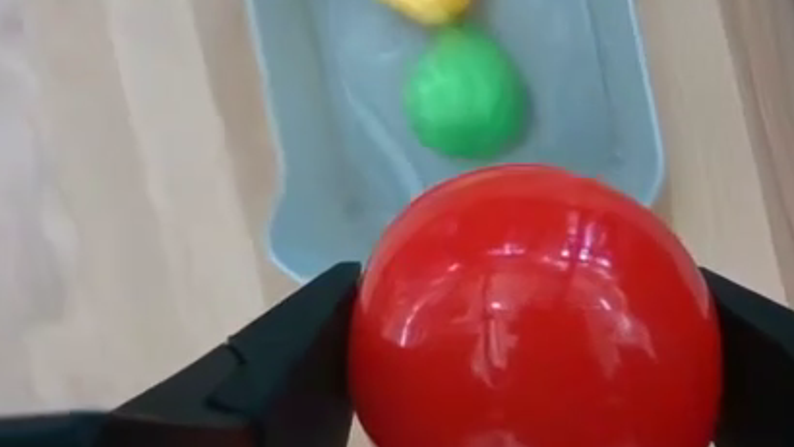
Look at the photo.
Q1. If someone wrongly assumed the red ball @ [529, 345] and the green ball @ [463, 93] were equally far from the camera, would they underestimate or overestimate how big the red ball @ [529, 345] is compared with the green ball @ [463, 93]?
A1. overestimate

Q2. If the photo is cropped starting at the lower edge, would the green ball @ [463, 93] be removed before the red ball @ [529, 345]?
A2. no

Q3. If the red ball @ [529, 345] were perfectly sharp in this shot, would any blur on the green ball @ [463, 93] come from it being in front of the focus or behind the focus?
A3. behind the focus

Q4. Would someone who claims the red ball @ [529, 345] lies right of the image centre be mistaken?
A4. no

